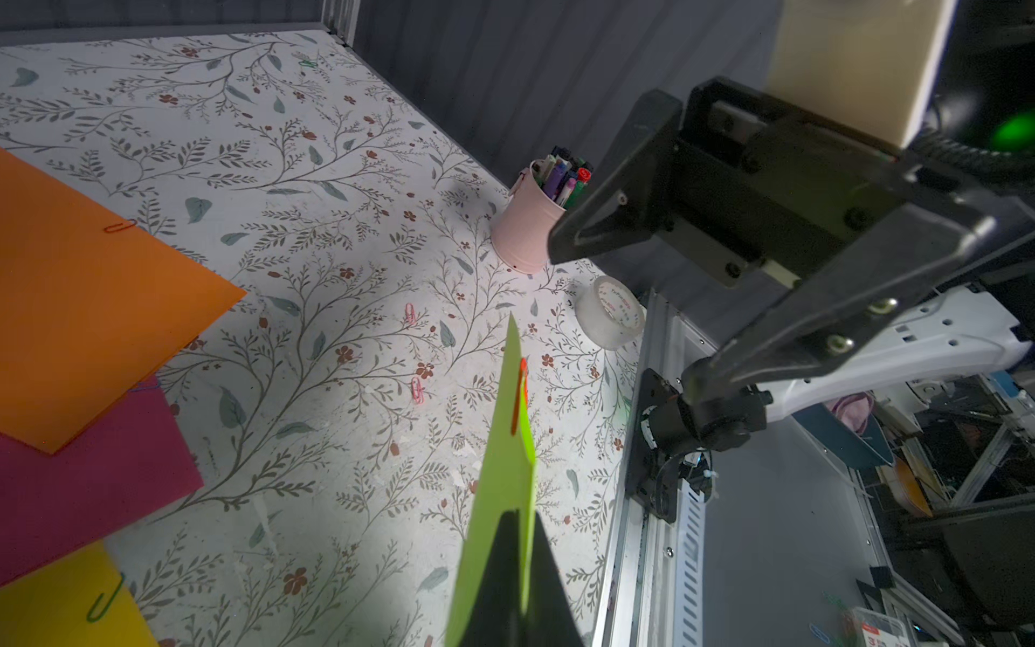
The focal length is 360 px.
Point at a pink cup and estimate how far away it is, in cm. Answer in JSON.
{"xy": [523, 225], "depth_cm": 48.0}
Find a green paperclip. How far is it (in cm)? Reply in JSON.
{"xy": [91, 618], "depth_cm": 19.1}
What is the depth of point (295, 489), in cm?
26.4
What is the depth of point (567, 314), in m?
0.534
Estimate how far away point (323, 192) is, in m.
0.419
